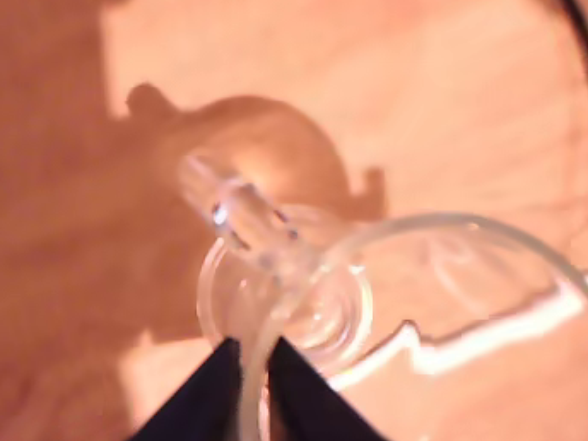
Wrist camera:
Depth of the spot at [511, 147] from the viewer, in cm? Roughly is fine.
27cm
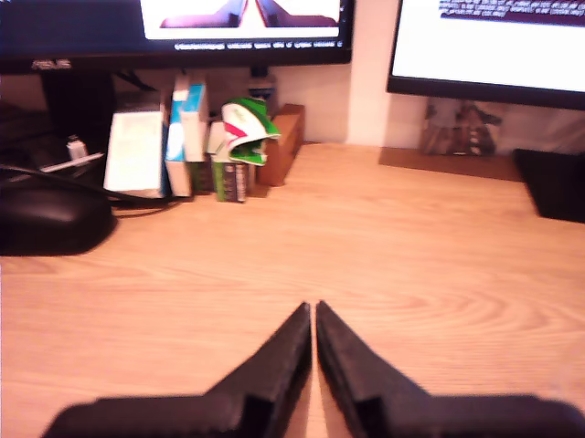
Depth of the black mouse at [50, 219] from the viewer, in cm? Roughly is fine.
35cm
